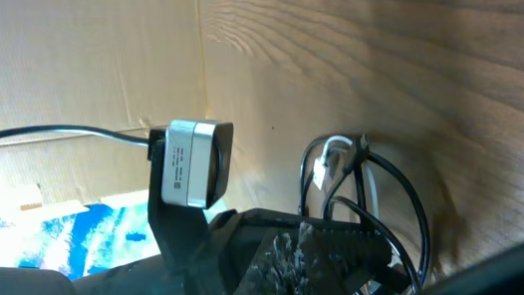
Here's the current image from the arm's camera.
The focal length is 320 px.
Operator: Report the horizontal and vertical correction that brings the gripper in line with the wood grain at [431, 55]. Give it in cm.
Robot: Right by 7.1 centimetres / up by 4.4 centimetres
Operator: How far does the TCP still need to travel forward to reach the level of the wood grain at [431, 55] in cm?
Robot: 8.6 centimetres
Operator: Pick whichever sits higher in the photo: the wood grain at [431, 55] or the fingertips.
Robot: The wood grain at [431, 55]
